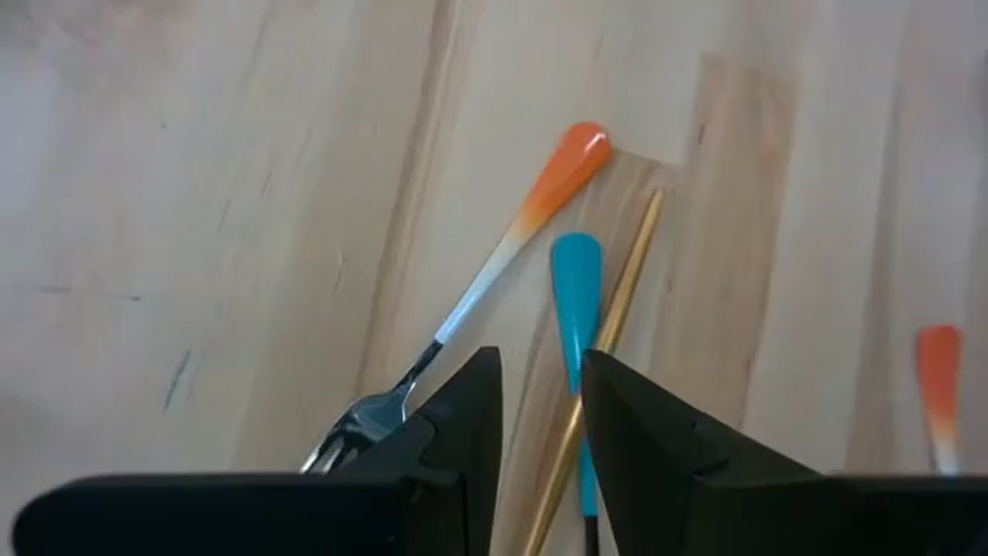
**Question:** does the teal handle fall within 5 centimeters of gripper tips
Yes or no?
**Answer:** No.

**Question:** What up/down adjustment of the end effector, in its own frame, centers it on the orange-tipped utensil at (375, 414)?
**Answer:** Jog 4.1 centimeters down.

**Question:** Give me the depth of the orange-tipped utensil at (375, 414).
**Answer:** It's about 16.3 centimeters away.

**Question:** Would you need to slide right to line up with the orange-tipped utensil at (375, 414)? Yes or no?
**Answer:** No.

